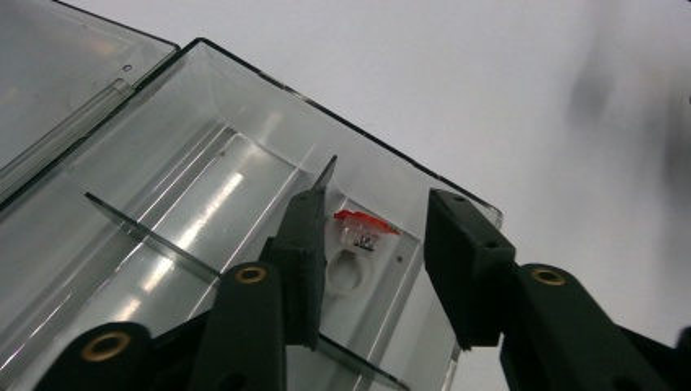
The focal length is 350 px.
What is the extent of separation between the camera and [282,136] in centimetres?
14.6

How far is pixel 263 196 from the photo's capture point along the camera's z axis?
0.494 feet

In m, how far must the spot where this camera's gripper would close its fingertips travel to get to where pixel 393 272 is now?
0.046

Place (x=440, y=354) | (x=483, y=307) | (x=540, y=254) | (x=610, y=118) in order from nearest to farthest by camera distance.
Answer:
(x=483, y=307)
(x=440, y=354)
(x=540, y=254)
(x=610, y=118)

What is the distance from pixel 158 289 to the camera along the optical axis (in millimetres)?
126

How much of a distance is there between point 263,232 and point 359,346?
2.31 inches

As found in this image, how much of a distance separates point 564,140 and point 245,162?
18.2cm

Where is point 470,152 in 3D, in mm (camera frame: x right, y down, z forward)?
(67, -23, 188)

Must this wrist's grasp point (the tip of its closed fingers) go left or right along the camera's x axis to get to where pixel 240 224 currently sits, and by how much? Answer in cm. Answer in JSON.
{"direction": "left", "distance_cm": 5.3}

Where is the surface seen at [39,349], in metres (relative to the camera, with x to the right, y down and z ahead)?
(-0.097, 0.049, 0.112)

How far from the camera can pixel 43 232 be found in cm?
11.6

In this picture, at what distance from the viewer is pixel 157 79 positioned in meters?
0.115

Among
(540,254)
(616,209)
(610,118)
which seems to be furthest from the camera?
(610,118)

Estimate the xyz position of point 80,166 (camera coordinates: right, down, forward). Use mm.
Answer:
(-82, -9, 108)

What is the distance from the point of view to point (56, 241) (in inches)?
4.76

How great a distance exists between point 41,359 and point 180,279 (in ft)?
0.148

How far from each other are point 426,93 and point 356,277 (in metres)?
0.113

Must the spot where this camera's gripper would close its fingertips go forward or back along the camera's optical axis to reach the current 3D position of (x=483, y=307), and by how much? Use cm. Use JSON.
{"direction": "back", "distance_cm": 3.9}

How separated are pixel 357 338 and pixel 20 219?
116mm

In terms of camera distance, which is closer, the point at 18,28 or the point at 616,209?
the point at 18,28

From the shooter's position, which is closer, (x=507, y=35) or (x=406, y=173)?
(x=406, y=173)

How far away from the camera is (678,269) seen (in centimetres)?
18.6

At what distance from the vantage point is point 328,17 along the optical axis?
0.678 ft

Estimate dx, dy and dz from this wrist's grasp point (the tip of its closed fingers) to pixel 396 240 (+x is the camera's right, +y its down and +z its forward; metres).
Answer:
(0.013, 0.013, 0.043)

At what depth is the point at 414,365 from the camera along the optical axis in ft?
0.448

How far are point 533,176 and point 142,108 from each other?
0.186m
